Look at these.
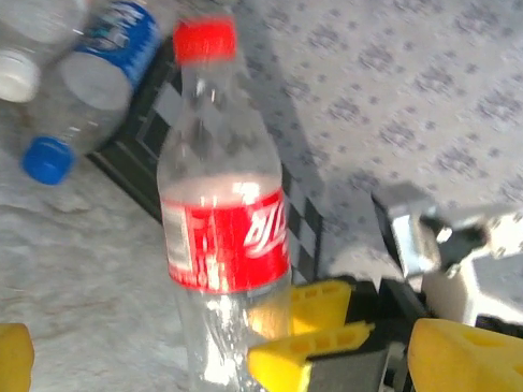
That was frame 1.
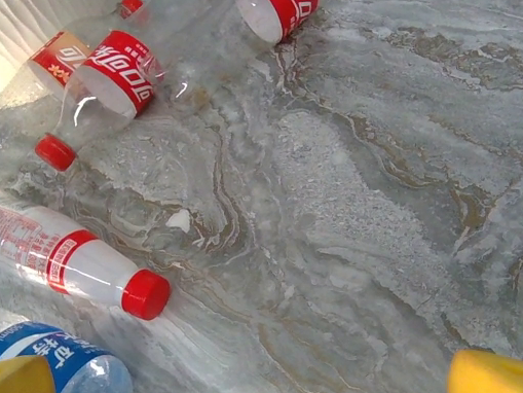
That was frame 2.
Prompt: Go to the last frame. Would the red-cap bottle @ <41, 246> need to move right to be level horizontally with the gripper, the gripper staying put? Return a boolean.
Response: True

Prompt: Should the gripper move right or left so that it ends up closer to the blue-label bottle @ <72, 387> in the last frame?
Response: left

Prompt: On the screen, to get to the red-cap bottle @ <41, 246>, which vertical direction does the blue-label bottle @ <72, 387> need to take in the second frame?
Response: up

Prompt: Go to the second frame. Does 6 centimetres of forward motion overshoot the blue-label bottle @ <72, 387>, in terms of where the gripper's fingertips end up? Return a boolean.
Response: False

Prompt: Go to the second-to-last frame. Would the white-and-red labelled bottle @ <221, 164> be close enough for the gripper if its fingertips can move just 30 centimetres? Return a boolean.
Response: True

